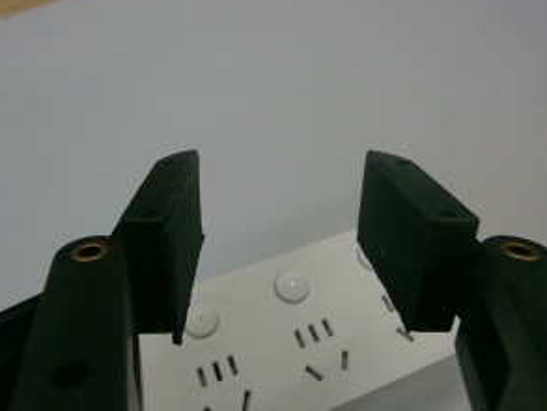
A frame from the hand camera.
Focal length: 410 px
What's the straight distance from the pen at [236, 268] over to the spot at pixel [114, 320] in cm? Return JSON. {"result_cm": null}
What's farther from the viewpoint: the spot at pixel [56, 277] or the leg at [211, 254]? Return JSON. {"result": null}
What's the spatial distance between the spot at pixel [353, 391] and the spot at pixel [400, 268] in cm? Return JSON. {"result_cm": 8.9}
In this picture, how far from the camera is the spot at pixel [64, 98] in cm? Return JSON. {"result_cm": 29.5}
If I'm looking through this camera, how far away is the power strip at [297, 322] in cm? Return JSON. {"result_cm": 17.3}
